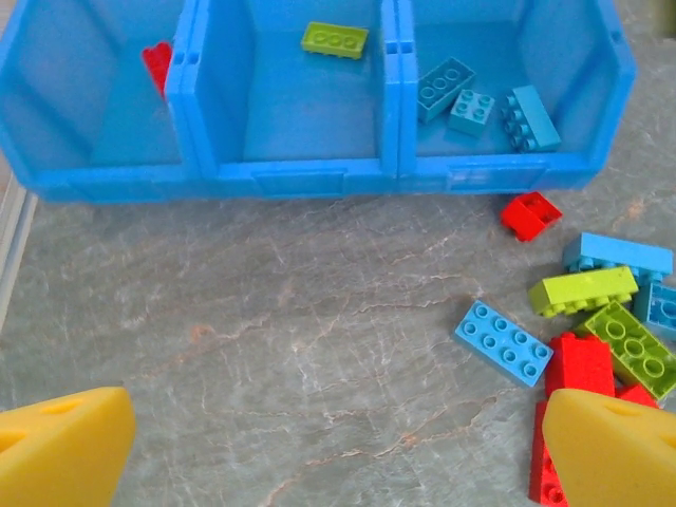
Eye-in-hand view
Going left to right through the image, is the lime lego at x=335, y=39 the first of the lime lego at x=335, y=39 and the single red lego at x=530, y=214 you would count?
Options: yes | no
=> yes
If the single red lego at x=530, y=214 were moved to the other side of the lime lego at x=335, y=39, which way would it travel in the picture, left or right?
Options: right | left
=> left
